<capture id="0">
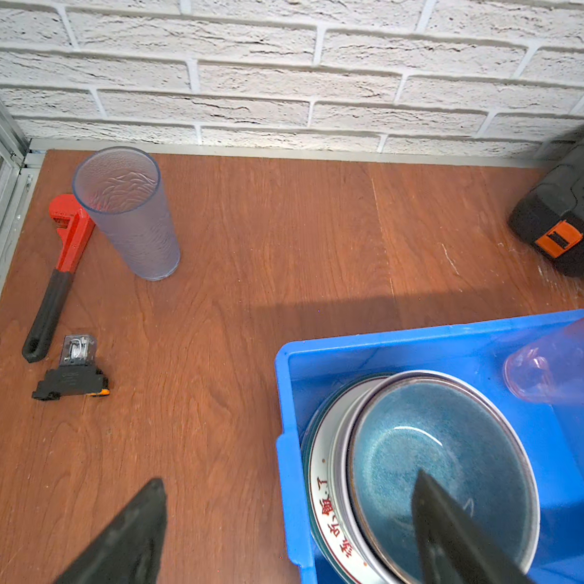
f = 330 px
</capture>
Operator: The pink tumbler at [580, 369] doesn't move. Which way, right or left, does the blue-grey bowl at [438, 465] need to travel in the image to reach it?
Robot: right
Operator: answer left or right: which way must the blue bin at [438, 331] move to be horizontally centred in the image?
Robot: left
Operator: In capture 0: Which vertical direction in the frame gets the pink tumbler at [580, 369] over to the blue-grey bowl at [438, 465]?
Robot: down
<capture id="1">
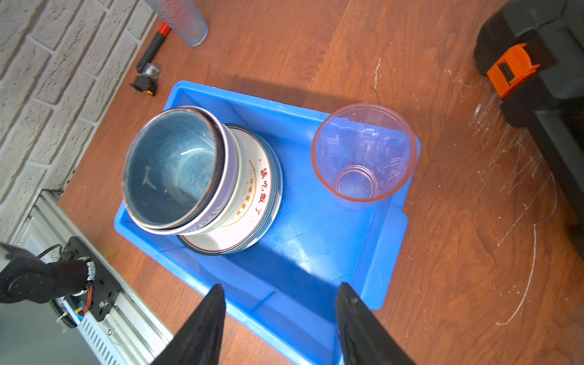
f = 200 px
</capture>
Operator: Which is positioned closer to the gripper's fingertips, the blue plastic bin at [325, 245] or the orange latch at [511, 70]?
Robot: the blue plastic bin
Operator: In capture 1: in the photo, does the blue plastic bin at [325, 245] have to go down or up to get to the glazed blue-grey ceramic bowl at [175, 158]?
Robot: up
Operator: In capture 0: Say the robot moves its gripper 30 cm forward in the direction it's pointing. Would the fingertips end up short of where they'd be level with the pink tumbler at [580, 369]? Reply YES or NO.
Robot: NO
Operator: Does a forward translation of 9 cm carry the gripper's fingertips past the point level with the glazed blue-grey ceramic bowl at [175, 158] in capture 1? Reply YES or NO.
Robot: NO
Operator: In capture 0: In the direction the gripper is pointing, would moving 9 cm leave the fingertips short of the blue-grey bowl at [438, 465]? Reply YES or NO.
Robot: YES
